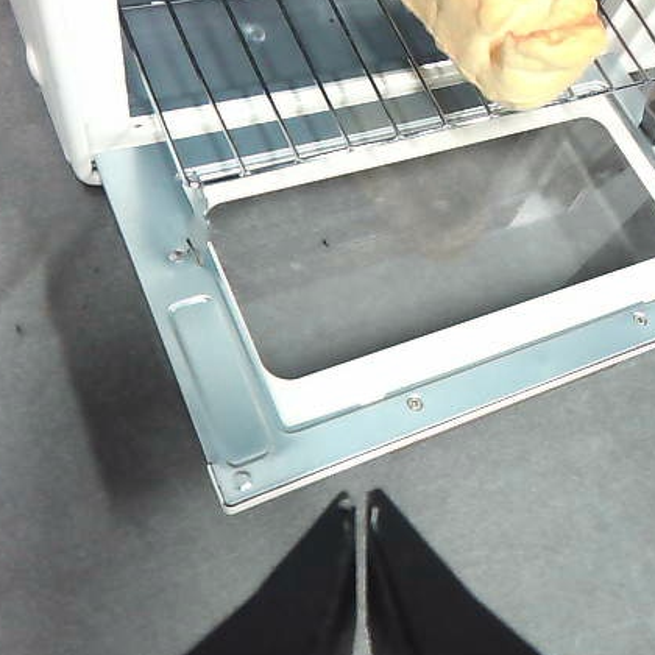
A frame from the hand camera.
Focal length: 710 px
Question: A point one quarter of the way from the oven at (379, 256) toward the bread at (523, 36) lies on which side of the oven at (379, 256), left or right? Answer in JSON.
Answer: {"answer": "right"}

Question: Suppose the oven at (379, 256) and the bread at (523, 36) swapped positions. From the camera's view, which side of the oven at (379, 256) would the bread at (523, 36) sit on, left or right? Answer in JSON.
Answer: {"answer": "left"}

